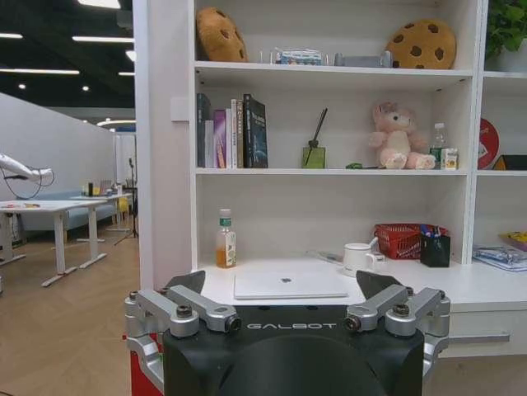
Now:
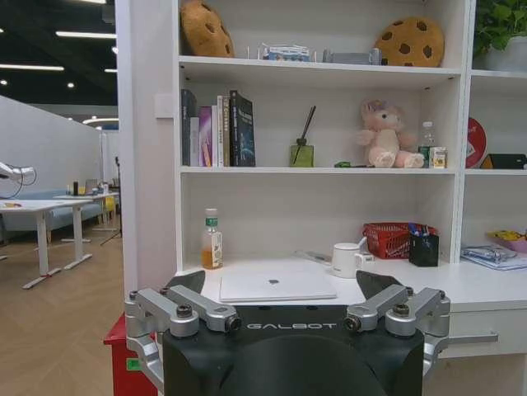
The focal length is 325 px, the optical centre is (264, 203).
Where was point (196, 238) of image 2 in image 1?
[210, 238]
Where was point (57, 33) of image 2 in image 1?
[73, 38]
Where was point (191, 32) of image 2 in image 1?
[206, 38]
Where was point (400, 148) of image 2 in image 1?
[412, 149]
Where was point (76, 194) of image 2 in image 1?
[90, 195]
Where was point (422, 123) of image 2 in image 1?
[433, 124]
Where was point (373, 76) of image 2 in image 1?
[384, 78]
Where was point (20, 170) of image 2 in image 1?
[38, 171]
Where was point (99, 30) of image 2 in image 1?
[114, 35]
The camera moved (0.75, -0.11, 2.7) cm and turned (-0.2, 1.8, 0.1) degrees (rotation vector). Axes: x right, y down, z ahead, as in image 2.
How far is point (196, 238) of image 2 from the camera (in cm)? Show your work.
Match in image 1: (210, 238)
Lens distortion: small
Without the rotation = (210, 238) rotated by (0.2, -1.8, -0.1) degrees = (200, 237)
Shift in x = 200 - 196 = 4 px, too small to triangulate
Depth by eye ~ 130.6 cm
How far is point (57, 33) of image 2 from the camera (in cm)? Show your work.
Match in image 1: (73, 38)
Lens distortion: small
Without the rotation = (73, 38) rotated by (0.2, -1.8, -0.1) degrees = (58, 34)
Shift in x = 58 - 57 = 1 px, too small to triangulate
Depth by eye ~ 575.0 cm
